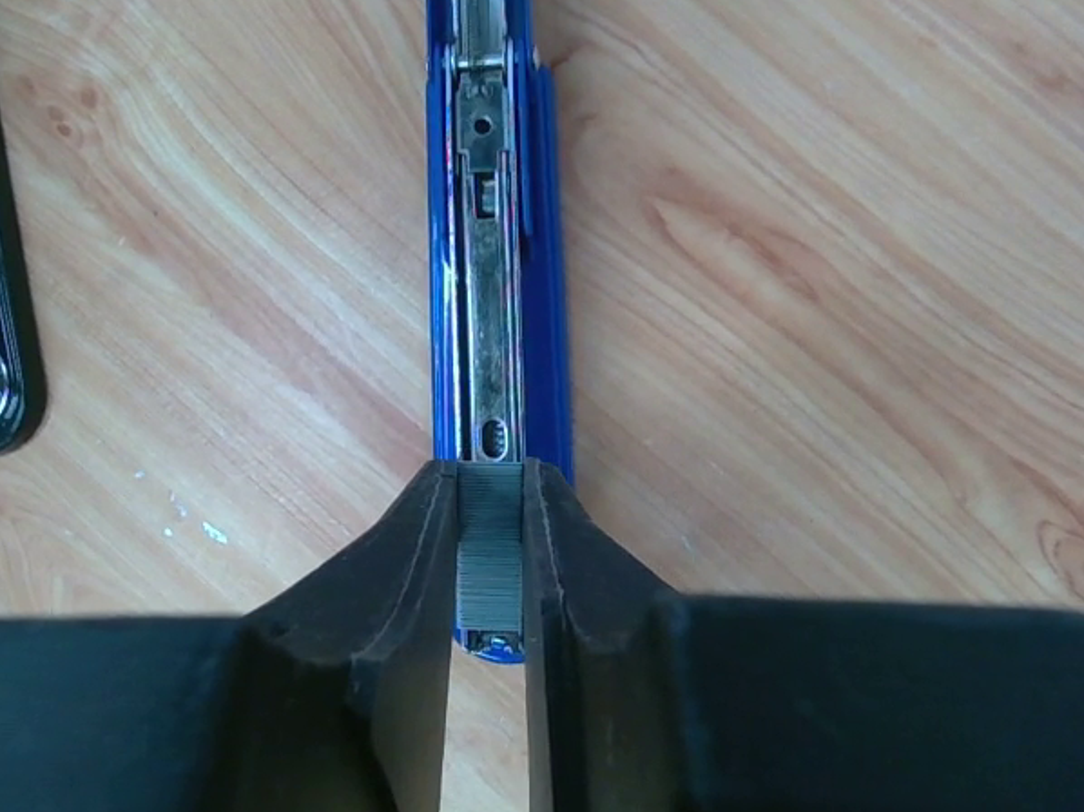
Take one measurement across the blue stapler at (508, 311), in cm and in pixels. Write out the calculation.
Actual size ~ 3.1 cm
Endpoints: (432, 313), (564, 310)
Size in the image = sqrt((564 - 432)**2 + (313 - 310)**2) = 132 px
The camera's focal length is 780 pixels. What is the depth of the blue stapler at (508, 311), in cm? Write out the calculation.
Distance from the camera = focal length * actual size / size in the image = 780 * 3.1 / 132 = 18.3 cm
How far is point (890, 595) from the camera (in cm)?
19.6
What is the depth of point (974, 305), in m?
0.190
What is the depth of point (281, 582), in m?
0.215
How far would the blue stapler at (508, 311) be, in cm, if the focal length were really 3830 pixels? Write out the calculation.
Distance from the camera = focal length * actual size / size in the image = 3830 * 3.1 / 132 = 89.9 cm
